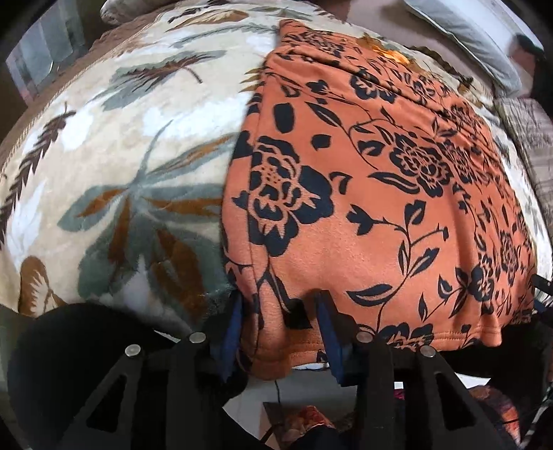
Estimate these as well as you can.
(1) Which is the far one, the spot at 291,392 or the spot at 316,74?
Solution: The spot at 291,392
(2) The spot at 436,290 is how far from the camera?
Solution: Roughly 12.7 cm
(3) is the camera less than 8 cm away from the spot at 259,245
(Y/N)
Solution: N
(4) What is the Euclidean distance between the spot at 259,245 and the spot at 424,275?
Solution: Roughly 11.8 cm
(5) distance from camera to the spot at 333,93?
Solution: Roughly 18.6 cm
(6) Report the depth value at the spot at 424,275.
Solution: Roughly 12.7 cm
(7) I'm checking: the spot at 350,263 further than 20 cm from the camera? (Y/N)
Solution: N
